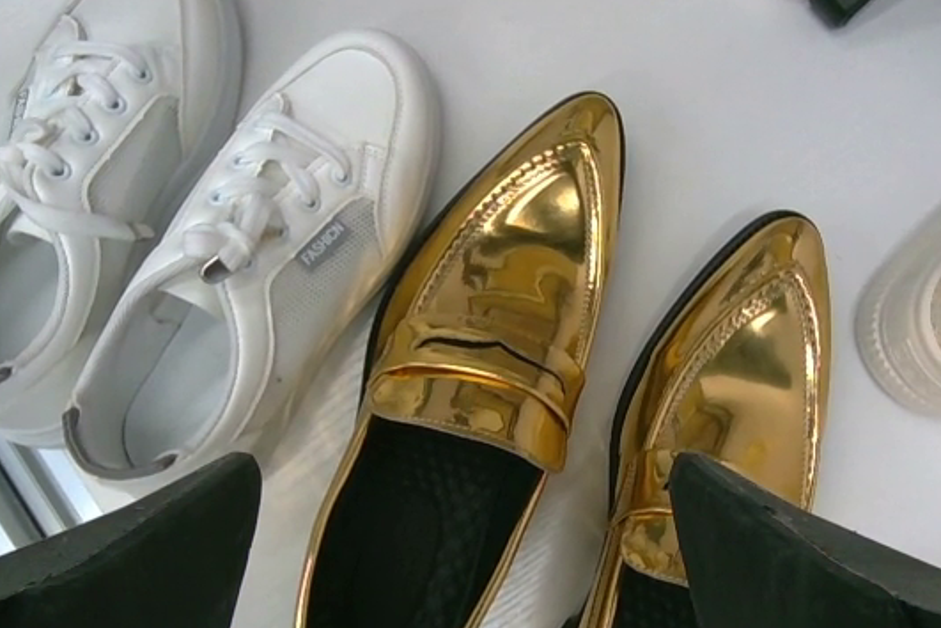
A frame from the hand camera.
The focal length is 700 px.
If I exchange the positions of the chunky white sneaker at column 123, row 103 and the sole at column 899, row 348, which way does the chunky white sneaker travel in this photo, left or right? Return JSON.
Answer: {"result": "right"}
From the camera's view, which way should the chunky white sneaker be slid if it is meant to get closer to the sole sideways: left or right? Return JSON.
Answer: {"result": "right"}
